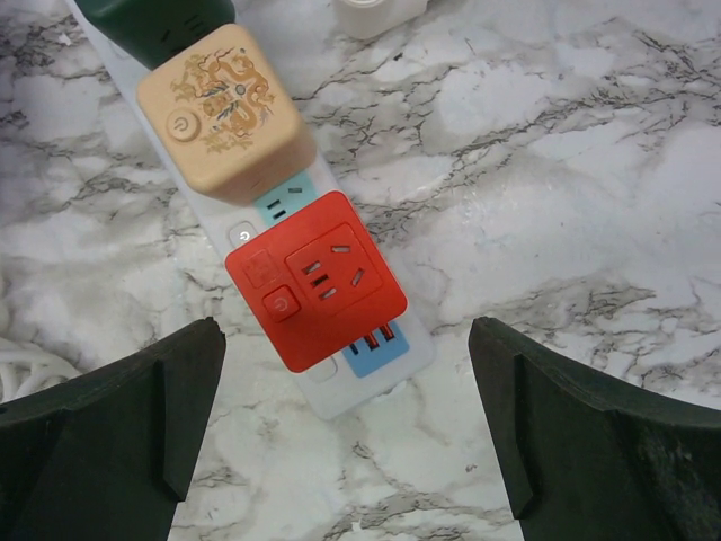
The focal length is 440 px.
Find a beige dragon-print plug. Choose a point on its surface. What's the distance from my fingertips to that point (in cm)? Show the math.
Where the fingertips would meet: pixel (345, 331), depth ≈ 14.9 cm
Beige dragon-print plug: pixel (221, 113), depth ≈ 18.2 cm
Ahead = object depth - fingertip depth = 18.2 - 14.9 = 3.3 cm
Right of the fingertips ≈ -5.3 cm
Down from the fingertips ≈ -8.6 cm
Distance = √(ahead² + right² + down²) = √(3.3² + (-5.3)² + (-8.6)²) = 10.6 cm
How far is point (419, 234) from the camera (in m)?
0.27
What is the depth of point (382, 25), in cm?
24.3
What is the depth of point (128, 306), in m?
0.28
